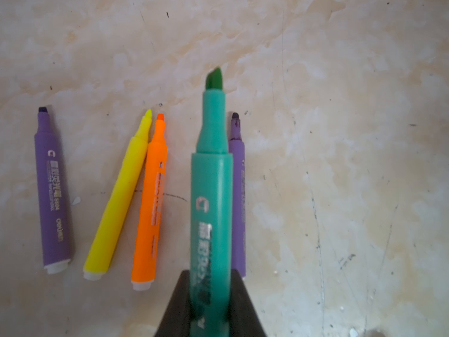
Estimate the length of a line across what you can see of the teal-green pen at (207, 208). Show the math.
True size ≈ 1.4 cm
Edge pixels: (191, 208), (231, 208)
Size in the image = 231 - 191 = 40 px
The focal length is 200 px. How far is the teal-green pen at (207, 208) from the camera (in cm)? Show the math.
Depth = focal length · true size / size in the image = 200 · 1.4 / 40 = 7.0 cm
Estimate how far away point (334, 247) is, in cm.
15.1
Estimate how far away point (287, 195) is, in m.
0.160
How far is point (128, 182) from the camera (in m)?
0.150
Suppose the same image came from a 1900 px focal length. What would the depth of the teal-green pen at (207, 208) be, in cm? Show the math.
Depth = focal length · true size / size in the image = 1900 · 1.4 / 40 = 66.5 cm
